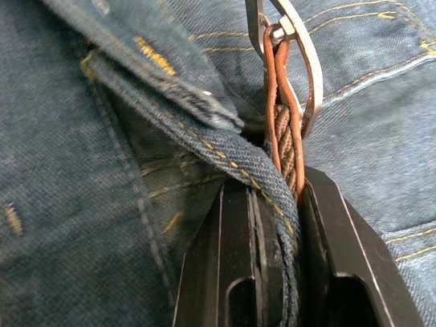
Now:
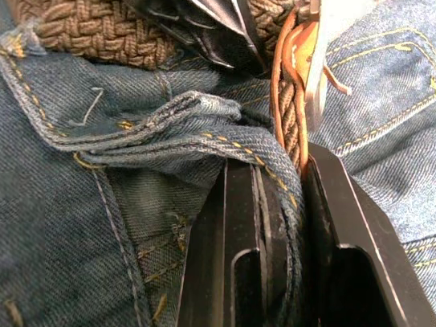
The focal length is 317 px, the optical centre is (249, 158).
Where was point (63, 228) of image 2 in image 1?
[67, 140]
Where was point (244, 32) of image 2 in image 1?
moved
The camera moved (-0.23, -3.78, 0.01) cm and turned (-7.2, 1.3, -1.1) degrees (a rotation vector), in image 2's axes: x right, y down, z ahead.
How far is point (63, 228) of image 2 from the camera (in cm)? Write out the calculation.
In image 1: (67, 140)
Lens distortion: small
Corrected for the turn = (67, 140) rotated by (7.2, -1.3, 1.1) degrees = (55, 95)
Disparity in y = 95 - 228 = -133 px
Pixels from centre = 95 - 158 = -63 px
Depth = (focal length * move down - pixels from centre * move ahead) / disparity = (317 * (-3.78) - (-63) * 0.01) / (-133) = (-1198.26 - (-0.63)) / (-133) = -1197.63 / (-133) = 9.0 cm
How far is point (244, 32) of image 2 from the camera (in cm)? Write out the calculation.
In image 1: it moved, so can't triangulate
Estimated depth ~ 8.8 cm
